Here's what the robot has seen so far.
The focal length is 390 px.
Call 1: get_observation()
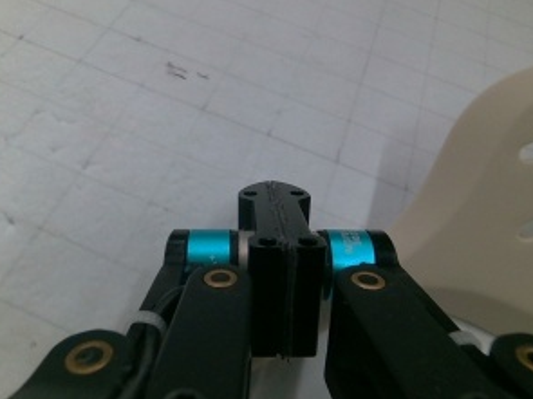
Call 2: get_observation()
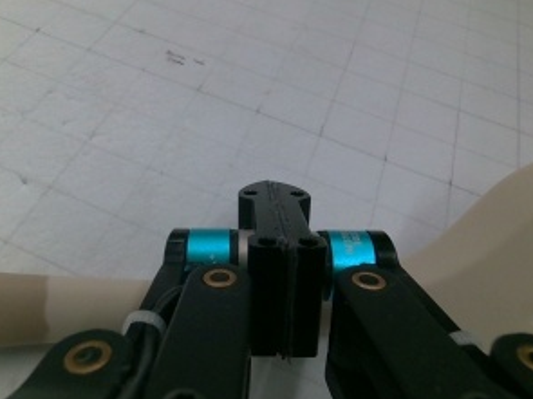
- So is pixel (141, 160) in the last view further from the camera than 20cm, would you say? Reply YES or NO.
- NO.
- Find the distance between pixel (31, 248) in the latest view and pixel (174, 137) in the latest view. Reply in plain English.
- Close to 5.6cm.
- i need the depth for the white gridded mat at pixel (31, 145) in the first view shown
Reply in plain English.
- It's about 11.2cm away.
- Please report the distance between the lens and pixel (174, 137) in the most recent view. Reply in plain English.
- 13.2cm or so.
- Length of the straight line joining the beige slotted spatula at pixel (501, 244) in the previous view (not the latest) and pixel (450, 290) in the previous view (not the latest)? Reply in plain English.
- Estimated: 2.3cm.
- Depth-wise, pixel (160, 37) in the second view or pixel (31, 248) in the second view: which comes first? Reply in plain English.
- Pixel (31, 248) in the second view, it seems.
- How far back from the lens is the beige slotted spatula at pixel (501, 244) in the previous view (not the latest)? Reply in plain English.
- I'd estimate 11.1cm.
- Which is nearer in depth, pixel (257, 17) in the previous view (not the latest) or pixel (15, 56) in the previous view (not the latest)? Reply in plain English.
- Looks like pixel (15, 56) in the previous view (not the latest).
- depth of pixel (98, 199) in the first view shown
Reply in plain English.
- Pixel (98, 199) in the first view shown sits about 10.9cm away.
